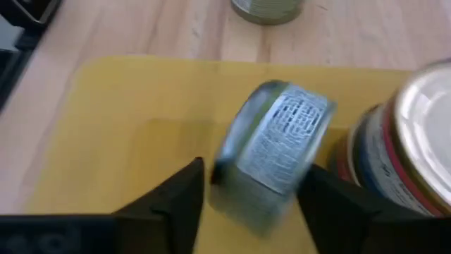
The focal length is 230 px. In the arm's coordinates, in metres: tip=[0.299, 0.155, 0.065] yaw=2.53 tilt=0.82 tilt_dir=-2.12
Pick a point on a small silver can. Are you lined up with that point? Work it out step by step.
Small silver can: at (274, 155)
Going straight down, the gripper lands at: (248, 165)
Gap right in the image ≈ 0.011 m
Gap up in the image ≈ -0.001 m
Image right, in the arm's axes = (cos(yaw), sin(yaw)) = (cos(2.53), sin(2.53)) = (-0.819, 0.574)
Image up, in the arm's axes = (-sin(yaw), cos(yaw)) = (-0.574, -0.819)
Move = gap right × image right + gap up × image up = 0.011 × (-0.819, 0.574) + (-0.001) × (-0.574, -0.819) = (-0.008, 0.007) m
Target = tip + move = (0.299, 0.155) + (-0.008, 0.007) = (0.291, 0.162) m
Length of the move = √((-0.008)² + 0.007²) = 0.011 m
Lined up (within 0.02 m)? 0.011 < 0.02, so yes
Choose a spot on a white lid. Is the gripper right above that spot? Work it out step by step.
White lid: at (416, 141)
Going straight down, the gripper lands at: (248, 165)
Gap right in the image ≈ 0.070 m
Gap up in the image ≈ 0.005 m
Image right, in the arm's axes = (cos(yaw), sin(yaw)) = (cos(2.53), sin(2.53)) = (-0.819, 0.574)
Image up, in the arm's axes = (-sin(yaw), cos(yaw)) = (-0.574, -0.819)
Move = gap right × image right + gap up × image up = 0.070 × (-0.819, 0.574) + 0.005 × (-0.574, -0.819) = (-0.060, 0.036) m
Target = tip + move = (0.299, 0.155) + (-0.060, 0.036) = (0.239, 0.191) m
Length of the move = √((-0.060)² + 0.036²) = 0.070 m
Lined up (within 0.02 m)? 0.070 ≥ 0.02, so no
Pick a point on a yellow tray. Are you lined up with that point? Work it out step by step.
Yellow tray: at (127, 141)
Going straight down, the gripper lands at: (248, 165)
Gap right in the image ≈ -0.096 m
Gap up in the image ≈ 0.039 m
Image right, in the arm's axes = (cos(yaw), sin(yaw)) = (cos(2.53), sin(2.53)) = (-0.819, 0.574)
Image up, in the arm's axes = (-sin(yaw), cos(yaw)) = (-0.574, -0.819)
Move = gap right × image right + gap up × image up = -0.096 × (-0.819, 0.574) + 0.039 × (-0.574, -0.819) = (0.056, -0.087) m
Target = tip + move = (0.299, 0.155) + (0.056, -0.087) = (0.355, 0.068) m
Length of the move = √(0.056² + (-0.087)²) = 0.103 m
Lined up (within 0.02 m)? 0.103 ≥ 0.02, so no
